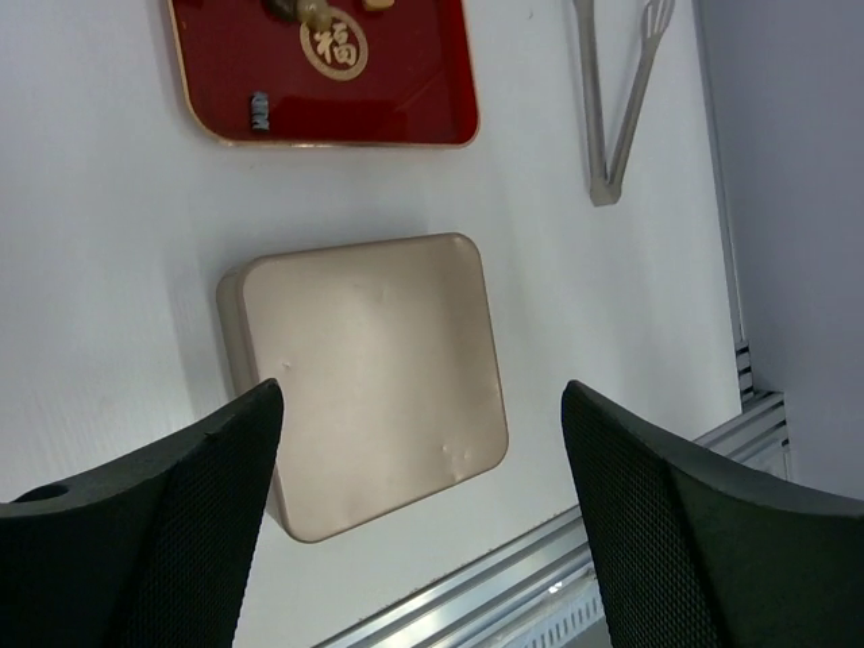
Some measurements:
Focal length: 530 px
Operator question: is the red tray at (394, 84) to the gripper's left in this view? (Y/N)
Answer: Y.
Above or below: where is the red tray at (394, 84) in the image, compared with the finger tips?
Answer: Above.
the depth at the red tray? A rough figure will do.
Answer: 0.44 m.
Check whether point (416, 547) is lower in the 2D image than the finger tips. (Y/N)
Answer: Y.
